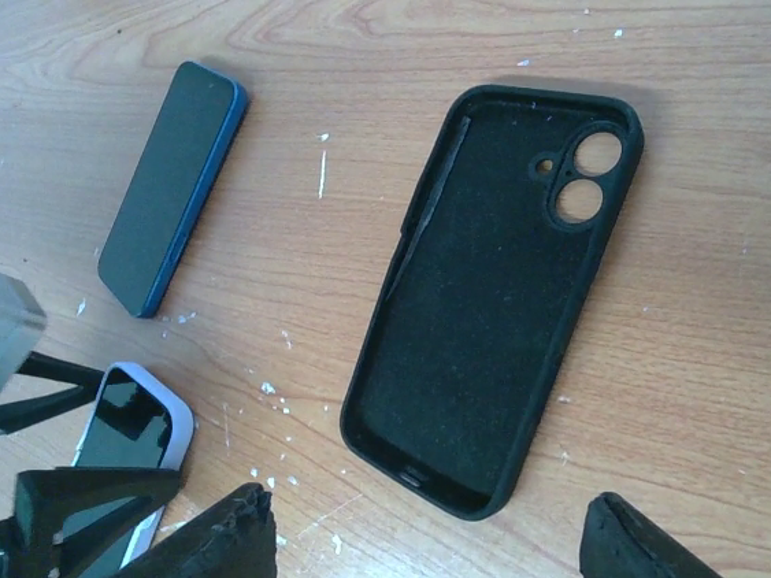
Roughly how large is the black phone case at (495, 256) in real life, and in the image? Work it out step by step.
Physical size ≈ 15.3 cm
Edges: (408, 487), (559, 91)
Apparent size = √((559 − 408)² + (487 − 91)²) = 424 px
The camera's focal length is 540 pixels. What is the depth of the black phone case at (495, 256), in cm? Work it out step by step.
Distance = focal length × physical size ÷ apparent size = 540 × 15.3 ÷ 424 = 19.5 cm
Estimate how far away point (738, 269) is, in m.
0.160
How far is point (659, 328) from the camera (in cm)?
16.9
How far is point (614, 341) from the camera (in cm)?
17.6
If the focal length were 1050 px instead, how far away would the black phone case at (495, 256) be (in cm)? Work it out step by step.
Distance = focal length × physical size ÷ apparent size = 1050 × 15.3 ÷ 424 = 37.9 cm
